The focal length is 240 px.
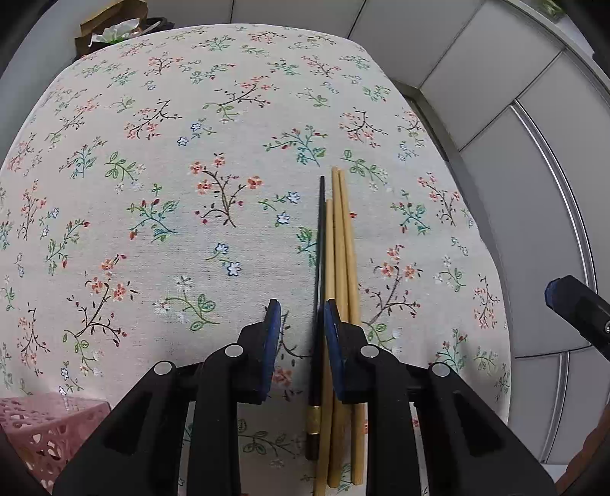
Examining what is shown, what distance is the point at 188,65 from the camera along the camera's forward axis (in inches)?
7.18

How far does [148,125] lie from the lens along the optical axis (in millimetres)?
149

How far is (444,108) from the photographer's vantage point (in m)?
0.69

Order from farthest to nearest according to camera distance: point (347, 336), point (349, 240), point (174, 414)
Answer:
1. point (349, 240)
2. point (347, 336)
3. point (174, 414)

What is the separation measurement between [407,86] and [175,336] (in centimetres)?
114.2

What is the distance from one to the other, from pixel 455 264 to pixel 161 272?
0.755 ft

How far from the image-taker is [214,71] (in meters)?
0.19

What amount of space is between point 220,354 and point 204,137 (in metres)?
0.16

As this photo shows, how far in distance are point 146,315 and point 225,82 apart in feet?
0.73

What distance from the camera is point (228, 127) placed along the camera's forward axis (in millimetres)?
168

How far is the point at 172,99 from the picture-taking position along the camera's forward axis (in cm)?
16.3

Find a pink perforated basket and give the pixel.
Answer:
(38, 427)

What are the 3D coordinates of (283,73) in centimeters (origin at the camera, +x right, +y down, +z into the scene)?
(-2.4, -19.6, 20.8)

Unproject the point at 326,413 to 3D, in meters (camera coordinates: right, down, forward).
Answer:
(0.012, 0.094, 0.111)

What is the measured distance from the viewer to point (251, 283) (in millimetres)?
137

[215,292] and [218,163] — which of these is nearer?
[215,292]

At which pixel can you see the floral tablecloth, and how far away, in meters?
[172, 191], 0.140 meters

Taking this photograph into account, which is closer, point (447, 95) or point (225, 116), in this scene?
point (225, 116)

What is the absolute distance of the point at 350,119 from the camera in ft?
0.68
